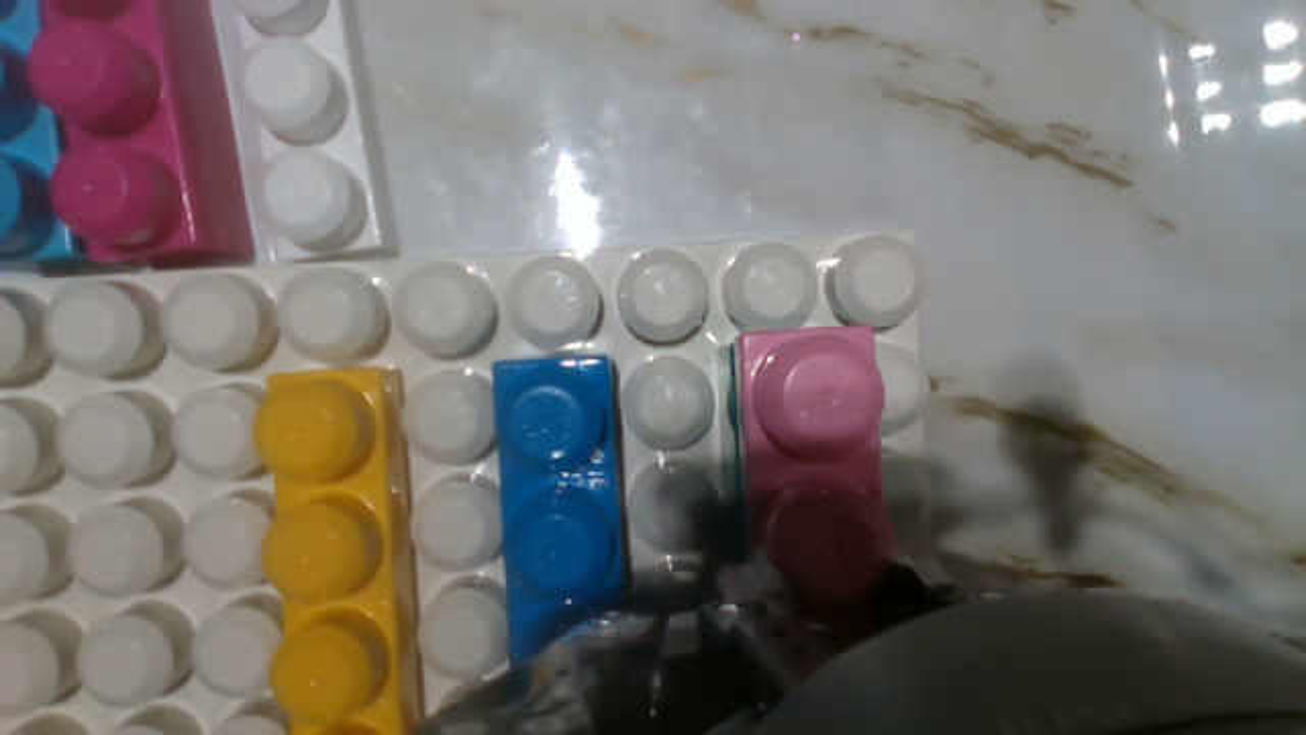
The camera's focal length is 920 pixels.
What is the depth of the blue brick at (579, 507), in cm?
24.2
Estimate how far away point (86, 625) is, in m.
0.27
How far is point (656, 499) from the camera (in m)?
0.23
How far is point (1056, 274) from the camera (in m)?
0.31
